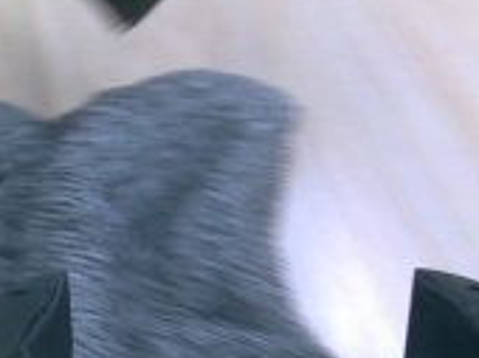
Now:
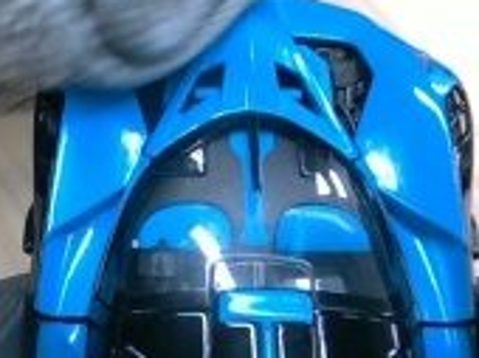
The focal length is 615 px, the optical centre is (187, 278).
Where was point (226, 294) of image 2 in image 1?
out of view
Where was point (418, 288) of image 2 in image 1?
out of view
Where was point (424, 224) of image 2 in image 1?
out of view
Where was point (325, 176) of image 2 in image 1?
out of view
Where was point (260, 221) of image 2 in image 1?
out of view
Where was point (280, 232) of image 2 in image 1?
out of view
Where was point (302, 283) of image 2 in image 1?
out of view
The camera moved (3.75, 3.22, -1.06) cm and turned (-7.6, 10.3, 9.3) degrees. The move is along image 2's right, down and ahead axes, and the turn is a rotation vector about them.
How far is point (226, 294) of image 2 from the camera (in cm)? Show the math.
Match in image 1: out of view, so can't triangulate
Depth ~ 7.5 cm
